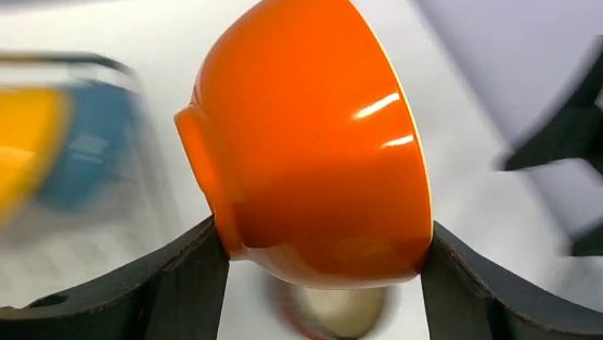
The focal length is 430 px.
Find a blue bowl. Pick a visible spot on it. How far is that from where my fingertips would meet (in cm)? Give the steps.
Where the fingertips would meet: at (328, 227), depth: about 14.9 cm
Blue bowl: at (104, 111), depth: about 31.4 cm
Ahead = object depth - fingertip depth = 31.4 - 14.9 = 16.5 cm
Right of the fingertips: about -17.4 cm
Down from the fingertips: about -6.6 cm
Straight-line distance = sqrt(ahead^2 + right^2 + down^2) = sqrt(16.5^2 + (-17.4)^2 + (-6.6)^2) = 24.9 cm
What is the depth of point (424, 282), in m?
0.139
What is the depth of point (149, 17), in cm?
51.1
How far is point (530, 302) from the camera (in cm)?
7.8
